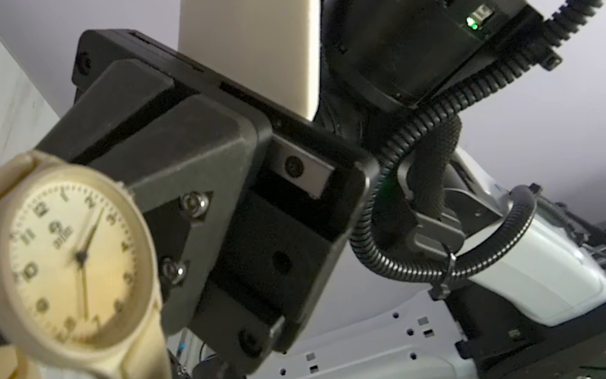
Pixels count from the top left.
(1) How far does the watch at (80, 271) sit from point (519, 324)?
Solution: 41.9 centimetres.
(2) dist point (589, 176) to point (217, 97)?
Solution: 76.0 centimetres.
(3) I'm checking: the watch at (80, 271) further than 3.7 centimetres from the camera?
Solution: Yes.
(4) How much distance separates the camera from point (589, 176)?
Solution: 77.4 centimetres.
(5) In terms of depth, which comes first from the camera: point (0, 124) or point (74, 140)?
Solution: Point (74, 140).
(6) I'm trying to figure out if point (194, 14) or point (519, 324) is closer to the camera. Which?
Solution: Point (194, 14).
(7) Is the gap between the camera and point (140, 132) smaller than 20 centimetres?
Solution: Yes.
